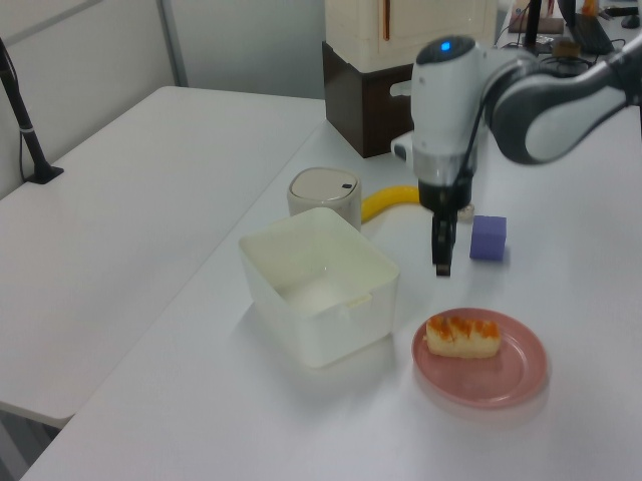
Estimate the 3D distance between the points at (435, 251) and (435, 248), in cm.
0.6
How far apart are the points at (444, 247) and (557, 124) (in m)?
0.24
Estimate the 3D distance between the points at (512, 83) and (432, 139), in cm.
11.7
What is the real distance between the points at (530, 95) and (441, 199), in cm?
20.2
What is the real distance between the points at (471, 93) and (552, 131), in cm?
11.3
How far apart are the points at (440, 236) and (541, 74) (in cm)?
25.3
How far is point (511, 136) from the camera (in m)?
0.70
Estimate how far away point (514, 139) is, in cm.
69.9
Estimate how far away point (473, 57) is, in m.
0.72
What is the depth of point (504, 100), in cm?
71.4
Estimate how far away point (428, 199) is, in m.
0.85
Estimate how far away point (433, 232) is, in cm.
89.8
